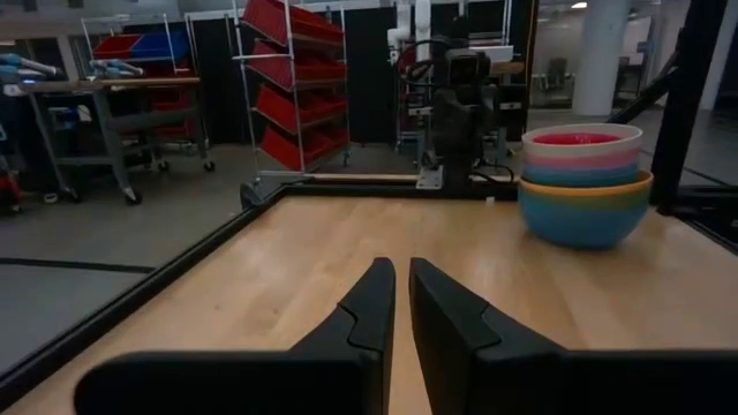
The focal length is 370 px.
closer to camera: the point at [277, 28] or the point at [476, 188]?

The point at [476, 188]

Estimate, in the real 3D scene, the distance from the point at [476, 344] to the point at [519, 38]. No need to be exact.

496 centimeters

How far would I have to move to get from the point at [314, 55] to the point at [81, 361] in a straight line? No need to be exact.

347 centimeters

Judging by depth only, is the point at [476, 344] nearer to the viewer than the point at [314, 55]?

Yes

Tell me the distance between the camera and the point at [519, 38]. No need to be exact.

427 centimeters

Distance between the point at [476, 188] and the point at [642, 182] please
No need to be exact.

30 centimeters

